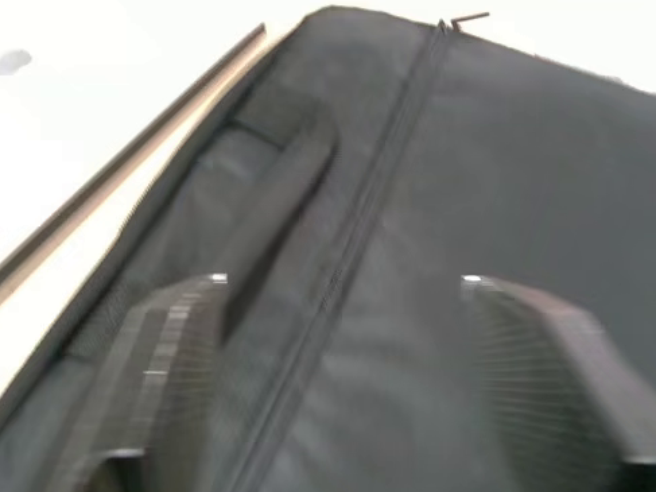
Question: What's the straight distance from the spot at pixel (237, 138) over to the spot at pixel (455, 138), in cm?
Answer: 12.1

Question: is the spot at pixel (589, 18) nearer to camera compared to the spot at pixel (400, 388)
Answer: no

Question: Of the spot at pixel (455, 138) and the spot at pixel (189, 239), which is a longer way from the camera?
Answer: spot at pixel (455, 138)

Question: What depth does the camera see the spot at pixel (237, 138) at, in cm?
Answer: 26.5

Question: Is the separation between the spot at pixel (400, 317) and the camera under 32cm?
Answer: yes

